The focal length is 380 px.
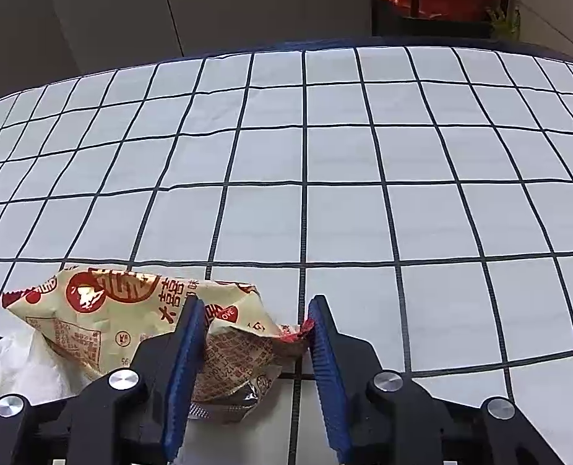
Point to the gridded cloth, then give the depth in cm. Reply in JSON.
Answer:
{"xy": [438, 183], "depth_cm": 18.1}

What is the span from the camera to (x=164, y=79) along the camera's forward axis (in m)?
0.267

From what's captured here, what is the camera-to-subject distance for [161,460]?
0.204 ft

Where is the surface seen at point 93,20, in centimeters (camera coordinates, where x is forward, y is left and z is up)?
(86.9, 54.3, 61.1)

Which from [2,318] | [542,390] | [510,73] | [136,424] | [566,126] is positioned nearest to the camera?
[136,424]

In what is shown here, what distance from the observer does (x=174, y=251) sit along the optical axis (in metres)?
0.168

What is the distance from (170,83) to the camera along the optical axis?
264 mm

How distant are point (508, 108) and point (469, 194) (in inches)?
3.81

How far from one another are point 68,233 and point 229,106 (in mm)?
128

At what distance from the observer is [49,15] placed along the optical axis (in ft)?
2.631

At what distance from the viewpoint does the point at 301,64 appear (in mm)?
258

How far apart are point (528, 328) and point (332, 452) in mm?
90

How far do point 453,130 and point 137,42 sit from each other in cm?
102.8

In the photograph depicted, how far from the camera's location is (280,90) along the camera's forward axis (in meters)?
0.243

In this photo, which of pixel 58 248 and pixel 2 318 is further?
pixel 58 248

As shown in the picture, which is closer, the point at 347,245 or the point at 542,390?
the point at 542,390

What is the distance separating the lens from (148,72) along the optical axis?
0.904 feet

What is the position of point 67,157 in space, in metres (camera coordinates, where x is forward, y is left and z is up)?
(0.227, 0.149, 0.051)
